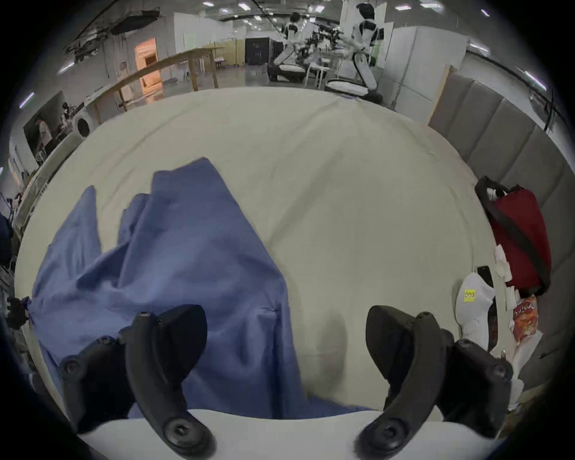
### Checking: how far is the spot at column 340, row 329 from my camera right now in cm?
around 11.1 centimetres

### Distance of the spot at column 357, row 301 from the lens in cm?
around 12.3 centimetres

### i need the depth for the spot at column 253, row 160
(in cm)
around 20.8 centimetres

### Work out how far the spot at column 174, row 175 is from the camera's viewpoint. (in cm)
around 18.6 centimetres

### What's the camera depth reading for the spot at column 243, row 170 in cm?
around 19.5 centimetres

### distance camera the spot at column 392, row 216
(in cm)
around 17.5 centimetres

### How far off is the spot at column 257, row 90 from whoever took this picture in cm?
around 45.5 centimetres

